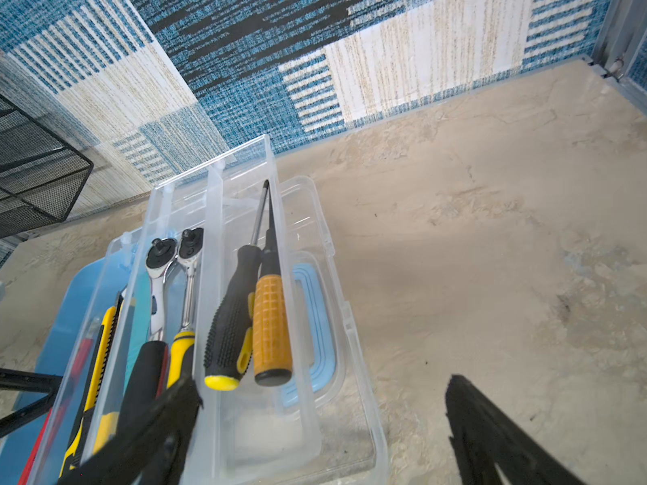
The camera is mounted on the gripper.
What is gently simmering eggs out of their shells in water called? Poaching
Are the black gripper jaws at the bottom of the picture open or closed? The gripper jaws are open.
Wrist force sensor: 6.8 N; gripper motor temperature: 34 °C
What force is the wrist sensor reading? The wrist force sensor reads 6.8 N.
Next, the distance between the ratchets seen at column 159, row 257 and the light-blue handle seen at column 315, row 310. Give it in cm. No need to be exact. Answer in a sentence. A straight line from the ratchets seen at column 159, row 257 to the light-blue handle seen at column 315, row 310 would be 15 centimeters long.
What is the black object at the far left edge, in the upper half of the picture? It is a black mesh basket or holder.
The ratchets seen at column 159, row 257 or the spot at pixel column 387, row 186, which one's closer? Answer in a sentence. Of the spot at pixel column 387, row 186 and the ratchets seen at column 159, row 257, the camera is closer to the ratchets seen at column 159, row 257.
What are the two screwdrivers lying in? A clear plastic tray
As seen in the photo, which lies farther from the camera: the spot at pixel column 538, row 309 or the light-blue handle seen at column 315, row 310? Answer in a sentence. Out of the spot at pixel column 538, row 309 and the light-blue handle seen at column 315, row 310, the one further from the camera is the light-blue handle seen at column 315, row 310.
